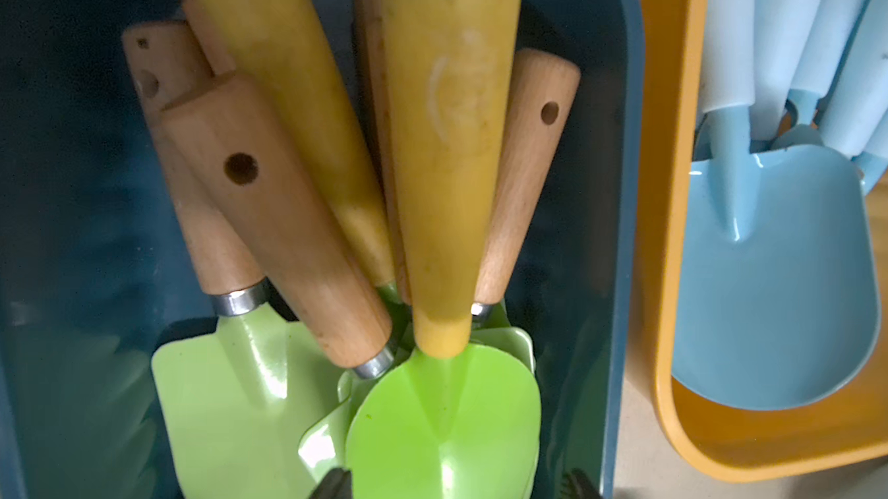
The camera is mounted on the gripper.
What is the longest measurement of the handle at pixel (228, 134)? Roughly is fine.
0.08m
